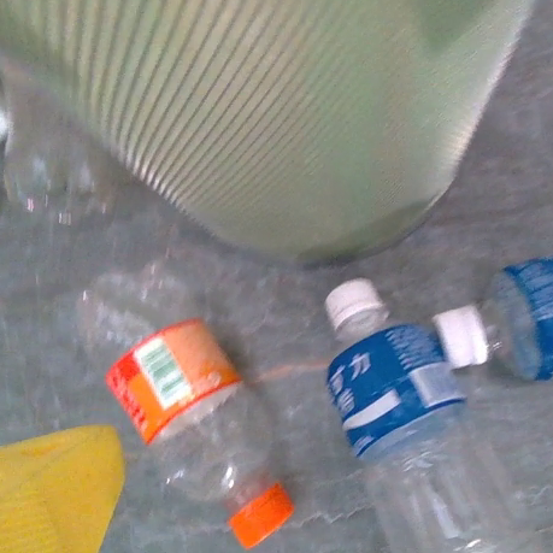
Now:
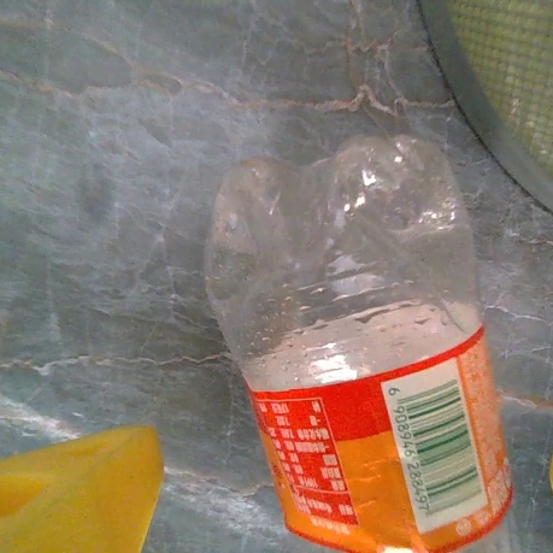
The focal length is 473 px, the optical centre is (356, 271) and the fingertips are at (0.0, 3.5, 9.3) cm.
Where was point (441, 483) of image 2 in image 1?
[167, 385]
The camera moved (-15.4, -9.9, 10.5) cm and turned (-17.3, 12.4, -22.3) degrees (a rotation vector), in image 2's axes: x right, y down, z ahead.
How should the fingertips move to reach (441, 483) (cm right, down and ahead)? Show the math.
Same point in image 1: (167, 385)
Lens distortion: small
With the camera's turn undone = (167, 385) rotated by (17.3, -12.4, 22.3) degrees = (32, 137)
Disparity in x = 32 - 441 = -409 px
Pixels from centre = 32 - 356 = -324 px
Depth = (focal length * move right - pixels from centre * move ahead) / disparity = (473 * (-15.4) - (-324) * 10.5) / (-409) = (-7284.2 - (-3402)) / (-409) = -3882.2 / (-409) = 9.5 cm
Right of the camera = (x - centre x) * depth / focal length = (441 - 356) * 9.5 / 473 = 1.7 cm
Down from the camera = (y - centre y) * depth / focal length = (483 - 271) * 9.5 / 473 = 4.3 cm
From the fingertips = (right, down, depth) - fingertips = (1.7, 4.3, 9.5) - (0.0, 3.5, 9.3) = (1.7, 0.8, 0.2) cm
Is that point where the fingertips would close? yes
